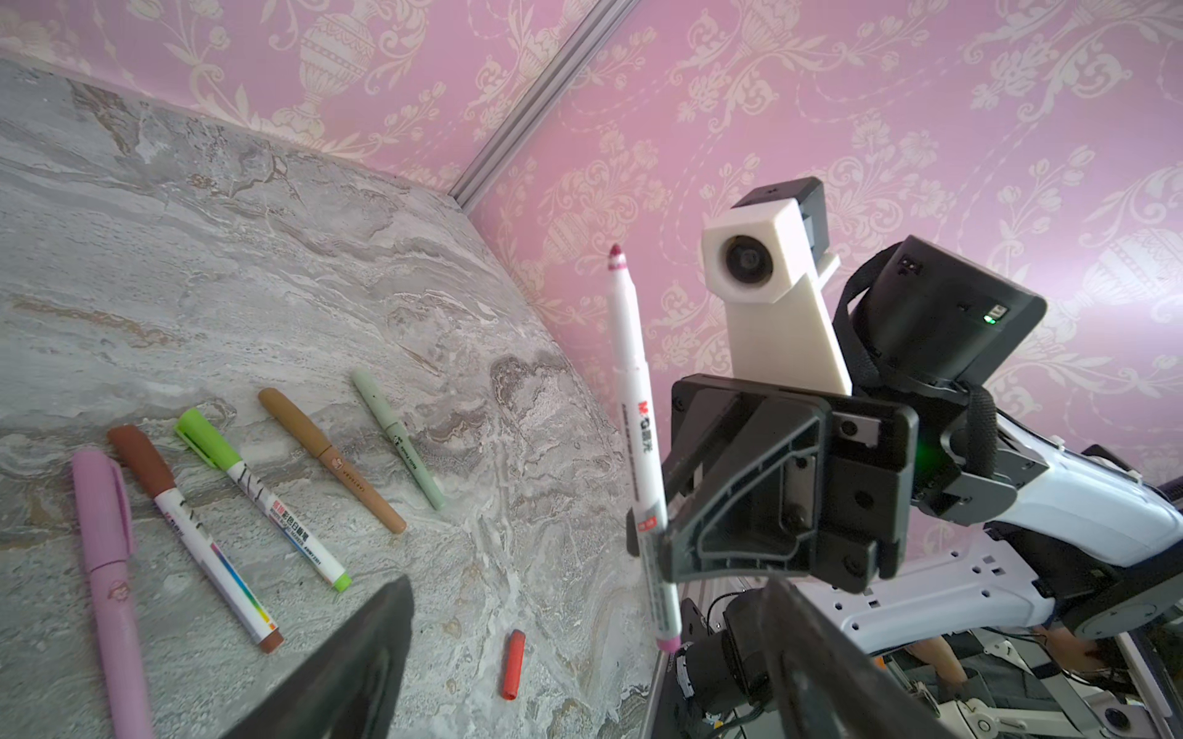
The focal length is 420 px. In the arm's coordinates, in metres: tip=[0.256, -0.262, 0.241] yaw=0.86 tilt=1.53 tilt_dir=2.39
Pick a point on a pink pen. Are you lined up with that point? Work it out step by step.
Pink pen: at (105, 556)
Spot straight below the gripper: below the picture
Offset right in the picture ≈ -0.101 m
Offset up in the picture ≈ 0.069 m
Picture right, in the arm's axes = (cos(yaw), sin(yaw)) = (cos(0.86), sin(0.86)) = (0.652, 0.758)
Picture up, in the arm's axes = (-sin(yaw), cos(yaw)) = (-0.758, 0.652)
Move = offset right × picture right + offset up × picture up = -0.101 × (0.652, 0.758) + 0.069 × (-0.758, 0.652) = (-0.118, -0.032) m
Target = tip + move = (0.256, -0.262) + (-0.118, -0.032) = (0.138, -0.294) m
Distance to move = √((-0.118)² + (-0.032)²) = 0.122 m
Lined up (within 0.02 m)? 0.122 ≥ 0.02, so no
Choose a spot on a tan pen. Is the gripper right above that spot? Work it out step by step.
Tan pen: at (329, 458)
Spot straight below the gripper: below the picture
Offset right in the picture ≈ -0.047 m
Offset up in the picture ≈ 0.172 m
Picture right, in the arm's axes = (cos(yaw), sin(yaw)) = (cos(0.86), sin(0.86)) = (0.652, 0.758)
Picture up, in the arm's axes = (-sin(yaw), cos(yaw)) = (-0.758, 0.652)
Move = offset right × picture right + offset up × picture up = -0.047 × (0.652, 0.758) + 0.172 × (-0.758, 0.652) = (-0.161, 0.077) m
Target = tip + move = (0.256, -0.262) + (-0.161, 0.077) = (0.095, -0.185) m
Distance to move = √((-0.161)² + 0.077²) = 0.178 m
Lined up (within 0.02 m)? 0.178 ≥ 0.02, so no
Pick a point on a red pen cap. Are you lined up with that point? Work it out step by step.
Red pen cap: at (513, 662)
Spot straight below the gripper: below the picture
Offset right in the picture ≈ 0.144 m
Offset up in the picture ≈ 0.109 m
Picture right, in the arm's axes = (cos(yaw), sin(yaw)) = (cos(0.86), sin(0.86)) = (0.652, 0.758)
Picture up, in the arm's axes = (-sin(yaw), cos(yaw)) = (-0.758, 0.652)
Move = offset right × picture right + offset up × picture up = 0.144 × (0.652, 0.758) + 0.109 × (-0.758, 0.652) = (0.011, 0.180) m
Target = tip + move = (0.256, -0.262) + (0.011, 0.180) = (0.267, -0.082) m
Distance to move = √(0.011² + 0.180²) = 0.180 m
Lined up (within 0.02 m)? 0.180 ≥ 0.02, so no
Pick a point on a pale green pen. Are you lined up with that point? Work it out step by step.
Pale green pen: at (398, 441)
Spot straight below the gripper: below the picture
Offset right in the picture ≈ -0.011 m
Offset up in the picture ≈ 0.220 m
Picture right, in the arm's axes = (cos(yaw), sin(yaw)) = (cos(0.86), sin(0.86)) = (0.652, 0.758)
Picture up, in the arm's axes = (-sin(yaw), cos(yaw)) = (-0.758, 0.652)
Move = offset right × picture right + offset up × picture up = -0.011 × (0.652, 0.758) + 0.220 × (-0.758, 0.652) = (-0.174, 0.135) m
Target = tip + move = (0.256, -0.262) + (-0.174, 0.135) = (0.082, -0.127) m
Distance to move = √((-0.174)² + 0.135²) = 0.220 m
Lined up (within 0.02 m)? 0.220 ≥ 0.02, so no
